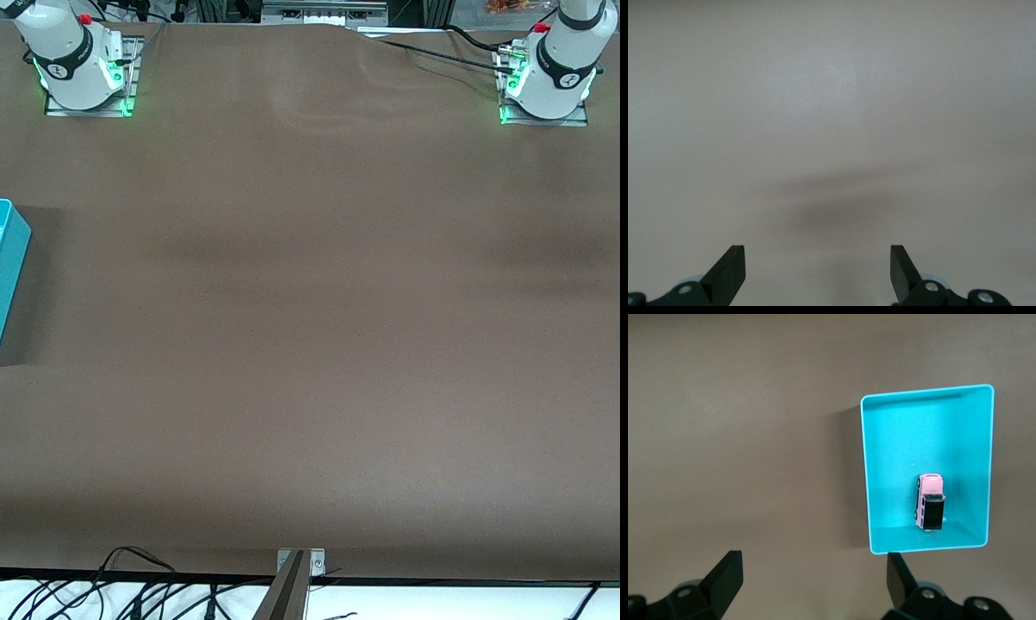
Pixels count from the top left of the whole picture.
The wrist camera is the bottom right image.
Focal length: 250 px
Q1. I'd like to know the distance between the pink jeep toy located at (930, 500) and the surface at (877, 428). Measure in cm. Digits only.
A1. 19.7

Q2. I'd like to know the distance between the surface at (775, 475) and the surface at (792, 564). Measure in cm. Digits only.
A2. 24.1

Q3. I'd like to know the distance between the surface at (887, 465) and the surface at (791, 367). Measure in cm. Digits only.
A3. 30.5

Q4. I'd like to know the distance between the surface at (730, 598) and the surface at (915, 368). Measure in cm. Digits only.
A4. 53.6

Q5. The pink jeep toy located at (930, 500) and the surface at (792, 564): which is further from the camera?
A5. surface at (792, 564)

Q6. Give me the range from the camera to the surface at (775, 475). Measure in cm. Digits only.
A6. 58.5

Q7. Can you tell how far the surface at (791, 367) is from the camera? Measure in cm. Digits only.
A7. 53.0

